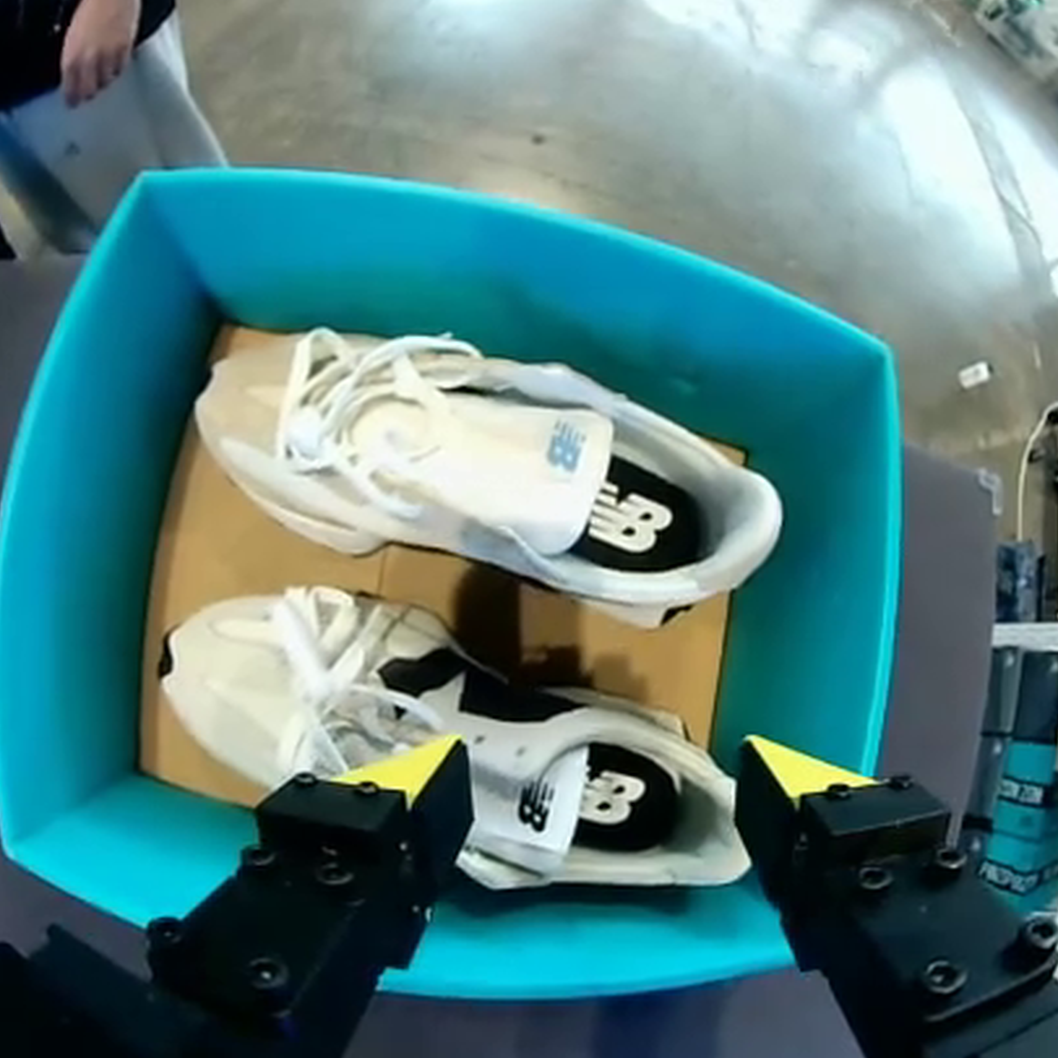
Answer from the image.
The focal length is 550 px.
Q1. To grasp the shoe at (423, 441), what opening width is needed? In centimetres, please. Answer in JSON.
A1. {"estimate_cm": 8.2}

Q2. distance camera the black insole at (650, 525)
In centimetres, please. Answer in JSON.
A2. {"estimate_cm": 27.9}

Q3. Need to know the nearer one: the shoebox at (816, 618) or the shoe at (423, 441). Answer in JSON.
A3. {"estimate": "shoe"}

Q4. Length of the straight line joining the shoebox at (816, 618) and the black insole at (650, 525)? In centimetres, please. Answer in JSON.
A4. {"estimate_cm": 9.7}

